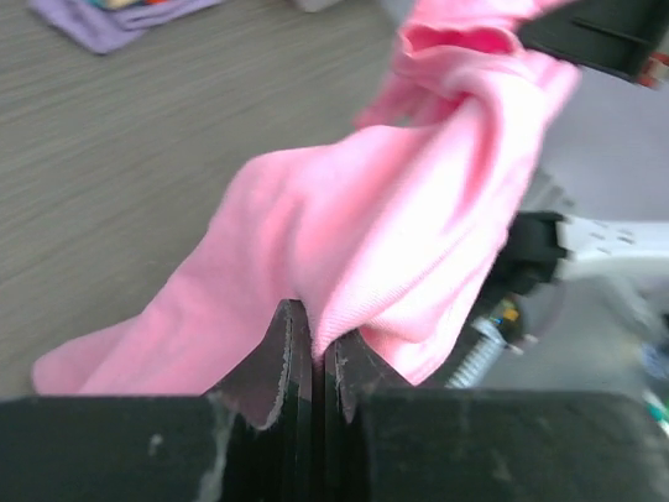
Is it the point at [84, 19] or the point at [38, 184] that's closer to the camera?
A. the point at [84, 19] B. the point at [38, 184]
B
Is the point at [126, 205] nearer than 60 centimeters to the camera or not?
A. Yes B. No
A
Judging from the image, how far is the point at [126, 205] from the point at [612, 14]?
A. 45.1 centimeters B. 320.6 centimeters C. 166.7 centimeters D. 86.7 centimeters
A
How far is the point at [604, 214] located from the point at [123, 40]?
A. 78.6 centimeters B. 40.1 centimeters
A
